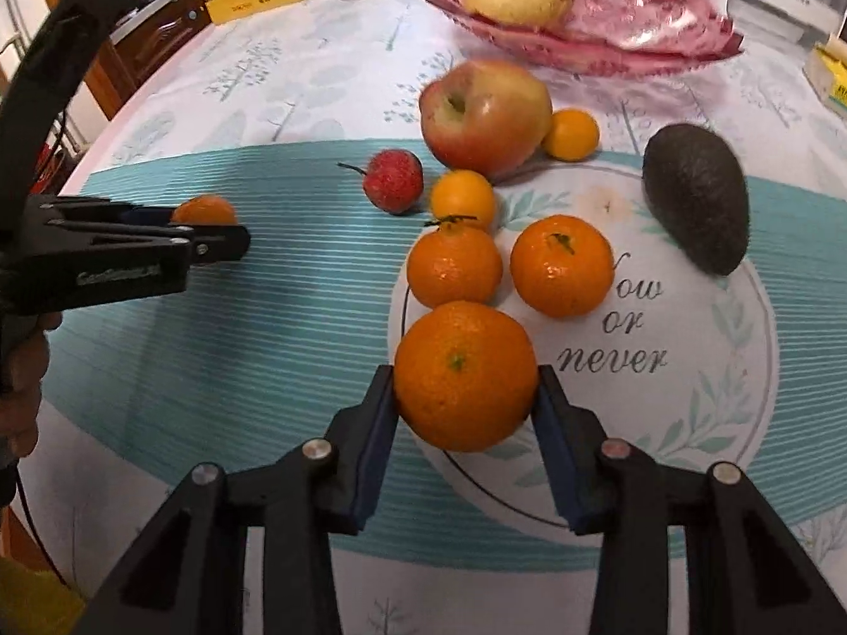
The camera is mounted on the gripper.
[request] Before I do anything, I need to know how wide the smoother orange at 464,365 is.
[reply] 1.6 inches
